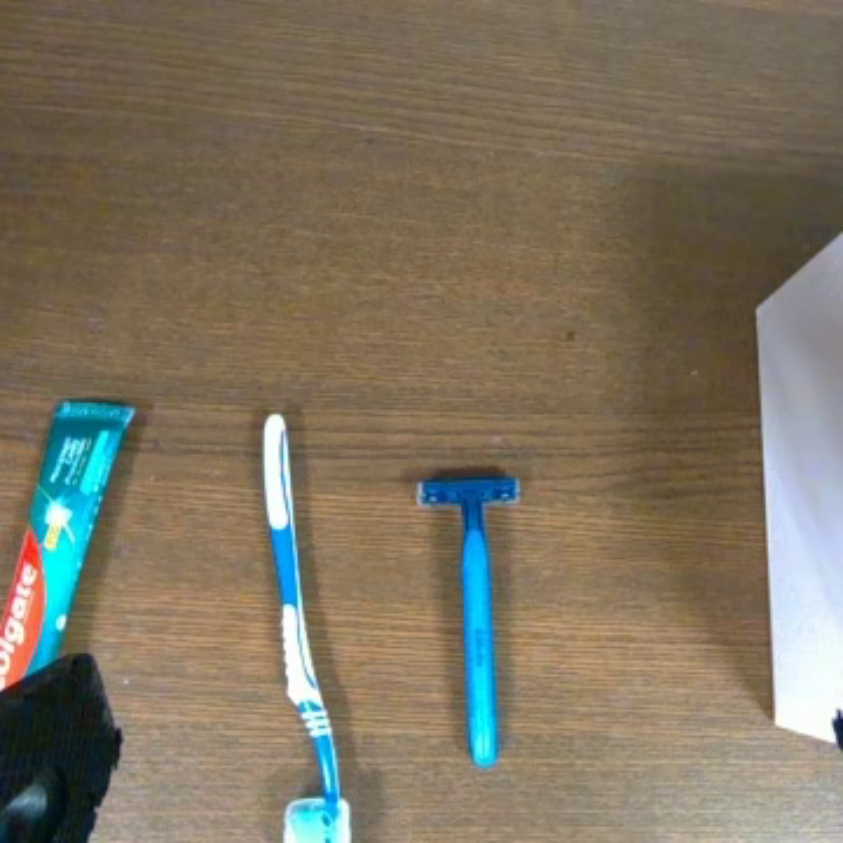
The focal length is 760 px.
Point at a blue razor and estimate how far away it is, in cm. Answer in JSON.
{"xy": [469, 492], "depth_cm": 32.0}
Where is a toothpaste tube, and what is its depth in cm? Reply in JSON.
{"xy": [90, 425], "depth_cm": 31.3}
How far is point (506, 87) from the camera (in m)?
0.387
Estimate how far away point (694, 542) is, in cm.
33.4
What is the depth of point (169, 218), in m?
0.350
